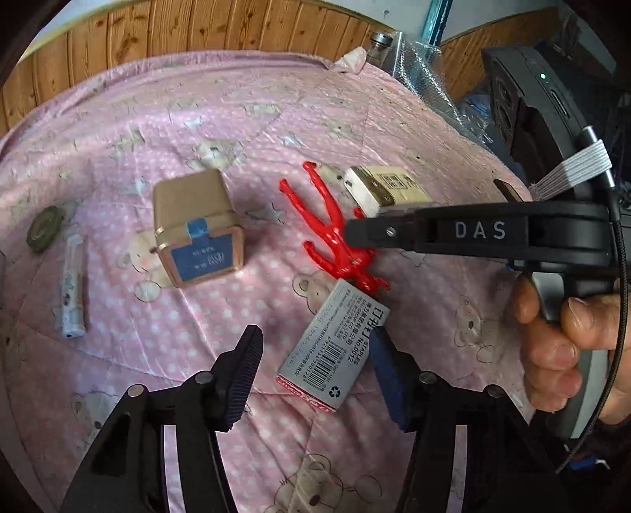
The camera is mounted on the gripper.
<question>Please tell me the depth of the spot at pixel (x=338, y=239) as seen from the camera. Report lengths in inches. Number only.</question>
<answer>6.8</answer>
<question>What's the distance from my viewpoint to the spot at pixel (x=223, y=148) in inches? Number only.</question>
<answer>8.4</answer>
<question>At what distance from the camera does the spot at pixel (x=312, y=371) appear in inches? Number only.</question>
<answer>4.7</answer>
